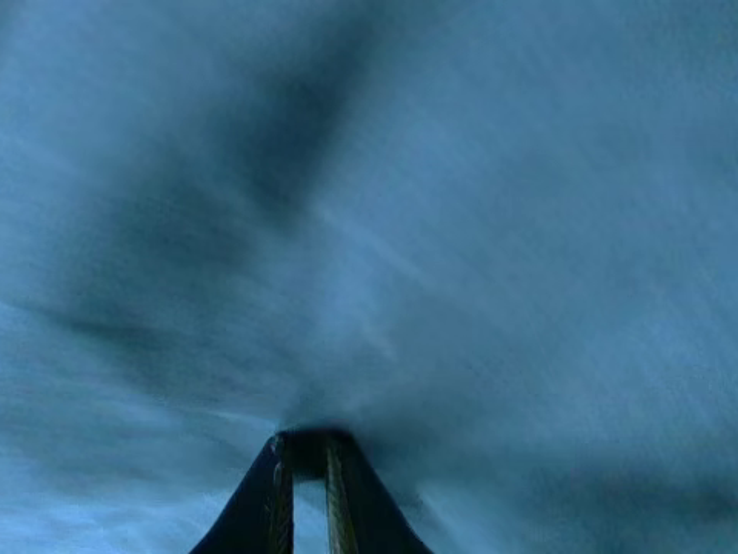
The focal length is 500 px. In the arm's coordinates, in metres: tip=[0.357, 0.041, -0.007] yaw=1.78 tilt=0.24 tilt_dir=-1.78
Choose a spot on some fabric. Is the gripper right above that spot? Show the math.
Fabric: pixel (418, 222)
Where the gripper would land: (318, 458)
Gap right in the image ≈ 0.015 m
Gap up in the image ≈ 0.049 m
Image right, in the arm's axes = (cos(yaw), sin(yaw)) = (cos(1.78), sin(1.78)) = (-0.208, 0.978)
Image up, in the arm's axes = (-sin(yaw), cos(yaw)) = (-0.978, -0.208)
Move = gap right * image right + gap up * image up = 0.015 * (-0.208, 0.978) + 0.049 * (-0.978, -0.208) = (-0.051, 0.004) m
New position = tip + move = (0.357, 0.041) + (-0.051, 0.004) = (0.306, 0.045) m
Distance to move = sqrt((-0.051)^2 + 0.004^2) = 0.051 m
Lined up (within 0.02 m)? 0.051 >= 0.02, so no
